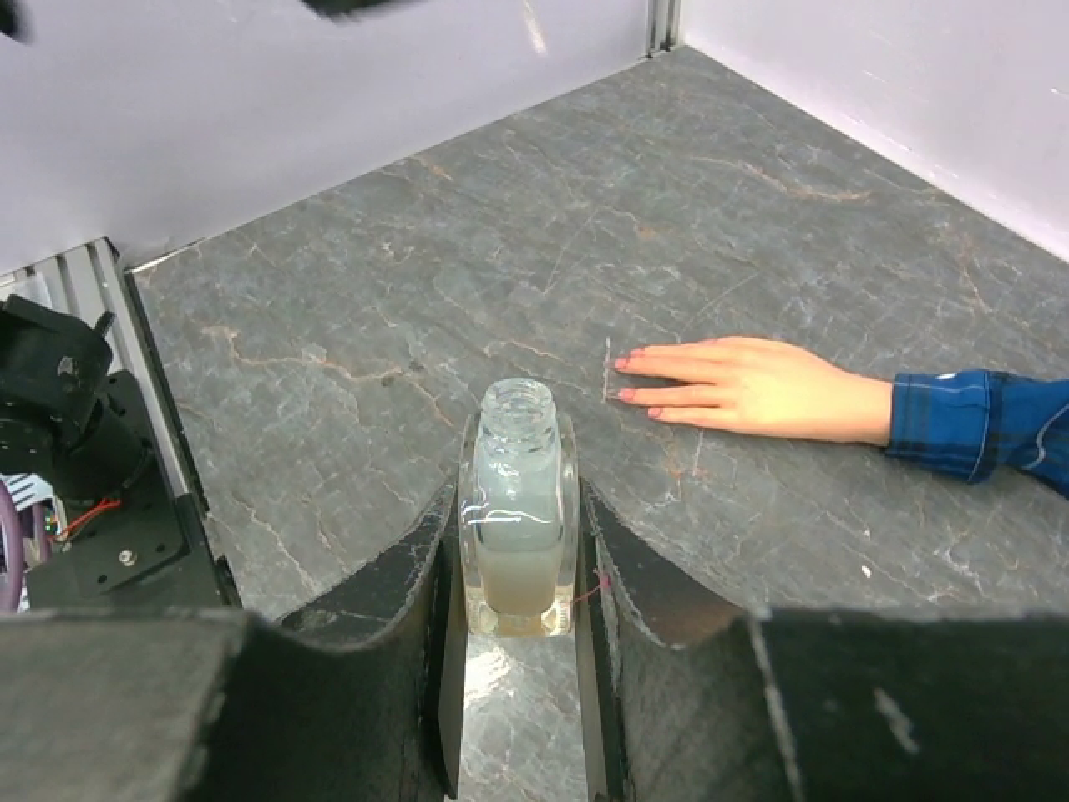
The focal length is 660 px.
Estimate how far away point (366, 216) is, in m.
0.663
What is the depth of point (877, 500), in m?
0.437
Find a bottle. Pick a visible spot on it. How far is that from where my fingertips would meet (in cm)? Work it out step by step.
Where the fingertips would meet: pixel (523, 493), depth: about 14.9 cm
Bottle: pixel (518, 493), depth: about 11.1 cm
Ahead = object depth - fingertip depth = 11.1 - 14.9 = -3.8 cm
Right of the fingertips: about 0.0 cm
Down from the fingertips: about -0.5 cm
Straight-line distance = sqrt(ahead^2 + right^2 + down^2) = sqrt((-3.8)^2 + 0.0^2 + (-0.5)^2) = 3.8 cm
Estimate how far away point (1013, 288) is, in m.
0.539
